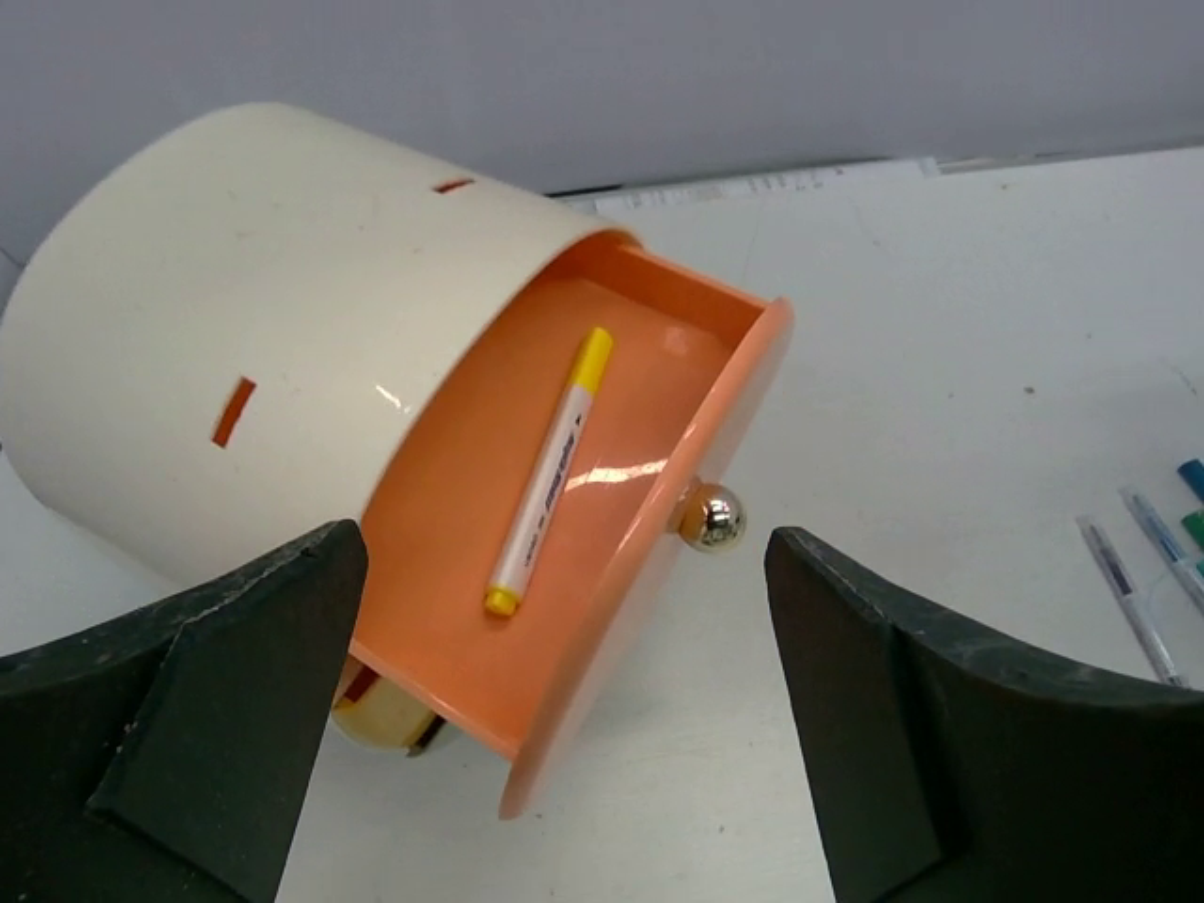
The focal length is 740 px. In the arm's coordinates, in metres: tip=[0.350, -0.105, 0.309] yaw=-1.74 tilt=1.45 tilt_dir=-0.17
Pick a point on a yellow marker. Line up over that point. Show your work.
Yellow marker: pixel (512, 574)
Spot straight below the gripper: (566, 642)
Error right in the image ≈ -0.019 m
Error up in the image ≈ 0.034 m
Image right, in the arm's axes = (cos(yaw), sin(yaw)) = (cos(-1.74), sin(-1.74)) = (-0.168, -0.986)
Image up, in the arm's axes = (-sin(yaw), cos(yaw)) = (0.986, -0.168)
Move = error right · image right + error up · image up = -0.019 · (-0.168, -0.986) + 0.034 · (0.986, -0.168) = (0.037, 0.013) m
Target = tip + move = (0.350, -0.105) + (0.037, 0.013) = (0.387, -0.092) m
Distance to move = √(0.037² + 0.013²) = 0.039 m
Lined up already (within 0.02 m)? 0.039 ≥ 0.02, so no
